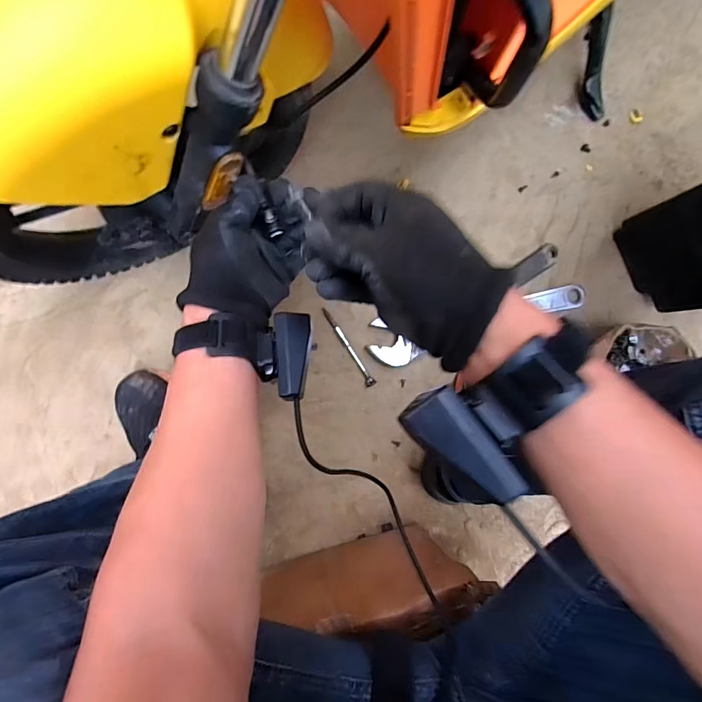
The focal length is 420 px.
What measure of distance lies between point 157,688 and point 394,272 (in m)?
0.224

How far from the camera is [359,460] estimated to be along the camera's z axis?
64.7 centimetres

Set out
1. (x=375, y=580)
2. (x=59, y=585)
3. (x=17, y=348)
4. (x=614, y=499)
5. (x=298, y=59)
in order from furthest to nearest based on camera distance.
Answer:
(x=17, y=348)
(x=375, y=580)
(x=298, y=59)
(x=59, y=585)
(x=614, y=499)

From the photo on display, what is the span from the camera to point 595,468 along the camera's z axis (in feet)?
0.658

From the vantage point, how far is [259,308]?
343 mm

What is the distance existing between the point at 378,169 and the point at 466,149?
0.147 m

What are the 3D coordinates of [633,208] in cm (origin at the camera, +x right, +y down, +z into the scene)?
(46.8, -23.6, 69.9)

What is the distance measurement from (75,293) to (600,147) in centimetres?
87.4

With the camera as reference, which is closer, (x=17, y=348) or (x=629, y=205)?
(x=17, y=348)

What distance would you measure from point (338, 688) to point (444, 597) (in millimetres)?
188

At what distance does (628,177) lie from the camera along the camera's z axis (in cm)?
71.0

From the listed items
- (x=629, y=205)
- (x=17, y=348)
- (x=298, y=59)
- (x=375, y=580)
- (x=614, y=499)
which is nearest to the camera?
(x=614, y=499)

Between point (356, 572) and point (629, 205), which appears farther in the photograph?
point (629, 205)

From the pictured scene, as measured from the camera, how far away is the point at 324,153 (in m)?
0.664

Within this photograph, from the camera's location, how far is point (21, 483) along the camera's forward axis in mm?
605

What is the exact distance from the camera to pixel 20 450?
607 mm

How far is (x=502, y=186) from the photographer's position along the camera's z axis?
684 millimetres

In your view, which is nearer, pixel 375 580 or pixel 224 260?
pixel 224 260

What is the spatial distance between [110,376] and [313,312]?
0.316 meters

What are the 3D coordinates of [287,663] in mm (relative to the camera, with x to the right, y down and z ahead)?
(-44, 217, 293)

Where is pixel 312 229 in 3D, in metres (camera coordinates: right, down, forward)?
(-0.024, -0.077, 0.267)

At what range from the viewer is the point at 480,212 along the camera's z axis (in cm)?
67.4

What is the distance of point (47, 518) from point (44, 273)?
0.943 ft
